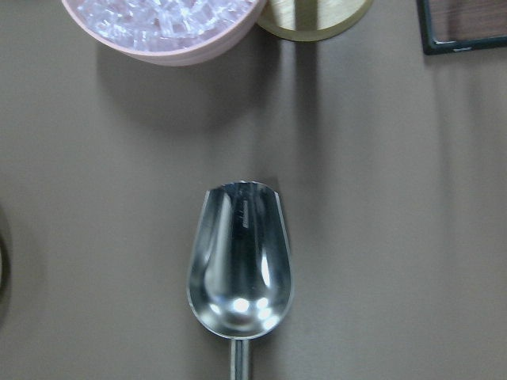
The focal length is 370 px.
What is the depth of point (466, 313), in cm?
32.6
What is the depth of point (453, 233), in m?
0.33
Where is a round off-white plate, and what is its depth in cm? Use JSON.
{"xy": [295, 20], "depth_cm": 36.4}
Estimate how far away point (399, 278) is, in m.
0.34
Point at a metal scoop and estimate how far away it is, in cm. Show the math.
Location: (240, 280)
Edge pixels: (188, 281), (291, 281)
Apparent span = 291 - 188 = 103 px
Physical span ≈ 9.5 cm
Depth = focal length * physical span / apparent span = 370 * 9.5 / 103 = 34.1 cm
